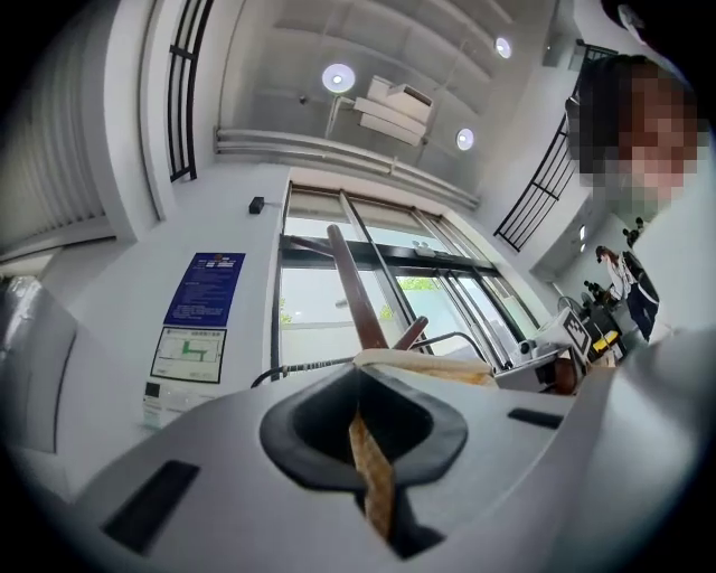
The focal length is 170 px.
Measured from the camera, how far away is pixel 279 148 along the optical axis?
2203 millimetres

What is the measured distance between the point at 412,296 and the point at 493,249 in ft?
8.335

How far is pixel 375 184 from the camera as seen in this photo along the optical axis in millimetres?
2969

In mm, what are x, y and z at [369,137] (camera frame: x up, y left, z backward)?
(2947, -274, -2836)

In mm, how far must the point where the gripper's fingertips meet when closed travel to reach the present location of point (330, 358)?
961

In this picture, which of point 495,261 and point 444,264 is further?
point 495,261

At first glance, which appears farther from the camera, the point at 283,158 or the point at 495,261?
the point at 495,261

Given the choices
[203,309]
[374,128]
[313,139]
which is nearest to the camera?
[203,309]

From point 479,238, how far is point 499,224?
1.389 metres

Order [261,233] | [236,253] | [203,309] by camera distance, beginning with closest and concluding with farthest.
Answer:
[203,309] < [236,253] < [261,233]

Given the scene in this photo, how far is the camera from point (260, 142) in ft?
6.869

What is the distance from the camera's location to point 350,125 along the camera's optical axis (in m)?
2.593

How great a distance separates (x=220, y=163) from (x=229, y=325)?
287.6cm

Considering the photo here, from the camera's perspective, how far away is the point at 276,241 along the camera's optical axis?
1.201 metres

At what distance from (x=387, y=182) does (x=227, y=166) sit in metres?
2.823

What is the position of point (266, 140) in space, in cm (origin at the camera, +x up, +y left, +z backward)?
(233.6, 149.0, -212.3)

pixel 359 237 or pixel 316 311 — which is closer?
pixel 316 311

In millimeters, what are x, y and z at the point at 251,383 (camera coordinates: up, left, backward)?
(-351, 358, -467)

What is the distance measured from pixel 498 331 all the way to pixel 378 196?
3.066 metres

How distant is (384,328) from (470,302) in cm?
114.5

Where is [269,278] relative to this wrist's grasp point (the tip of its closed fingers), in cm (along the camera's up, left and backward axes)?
(6.6, 46.1, -70.7)

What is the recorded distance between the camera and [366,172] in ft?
9.728

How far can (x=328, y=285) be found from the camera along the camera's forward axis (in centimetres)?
137.0

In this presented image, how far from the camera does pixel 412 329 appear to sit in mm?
204

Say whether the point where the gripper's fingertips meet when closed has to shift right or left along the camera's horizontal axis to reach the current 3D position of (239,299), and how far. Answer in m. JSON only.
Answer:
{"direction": "left", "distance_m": 0.529}

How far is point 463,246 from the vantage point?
319.6 cm

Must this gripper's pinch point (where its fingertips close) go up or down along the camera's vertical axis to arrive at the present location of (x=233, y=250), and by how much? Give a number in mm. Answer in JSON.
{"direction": "up", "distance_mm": 229}
